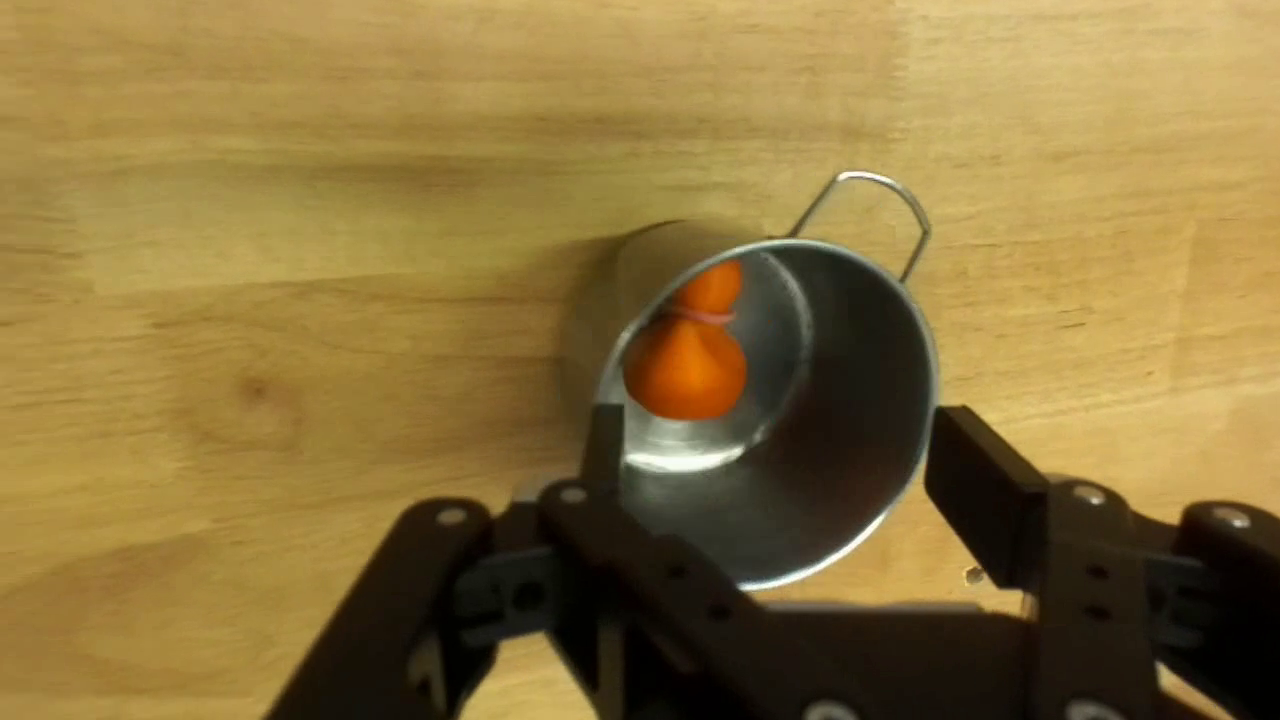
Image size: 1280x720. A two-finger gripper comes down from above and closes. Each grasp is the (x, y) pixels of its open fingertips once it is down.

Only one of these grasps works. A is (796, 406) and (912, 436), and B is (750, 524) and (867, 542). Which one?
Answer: A

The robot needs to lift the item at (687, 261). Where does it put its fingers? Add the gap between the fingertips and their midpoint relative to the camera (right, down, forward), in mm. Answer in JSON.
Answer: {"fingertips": [[793, 325], [884, 221]], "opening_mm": 39, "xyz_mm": [56, -26, 210]}

